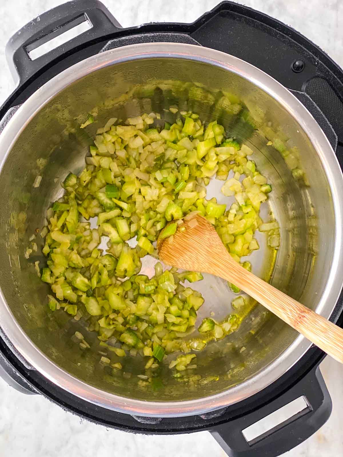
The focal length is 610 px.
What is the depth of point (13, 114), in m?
0.38
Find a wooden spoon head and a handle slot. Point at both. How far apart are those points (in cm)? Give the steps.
Wooden spoon head: pixel (193, 246), depth ≈ 43.3 cm
Handle slot: pixel (276, 420), depth ≈ 46.5 cm
Gap across the image ≈ 14.9 cm
Depth gap = 46.5 - 43.3 = 3.2 cm
Distance = sqrt(gap across the image^2 + depth gap^2) = sqrt(14.9^2 + 3.2^2) = 15.2 cm
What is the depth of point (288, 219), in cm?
45.3
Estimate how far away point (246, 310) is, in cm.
46.2
